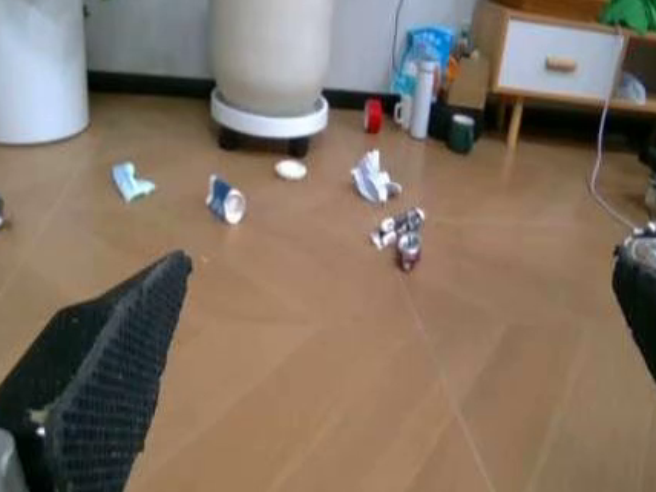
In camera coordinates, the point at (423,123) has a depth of 74.8 inches.
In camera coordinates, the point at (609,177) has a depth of 72.1 inches.
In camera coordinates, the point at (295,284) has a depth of 42.4 inches.
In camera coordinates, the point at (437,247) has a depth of 50.1 inches.
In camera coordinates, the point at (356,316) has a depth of 39.7 inches.
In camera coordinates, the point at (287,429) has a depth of 30.2 inches.
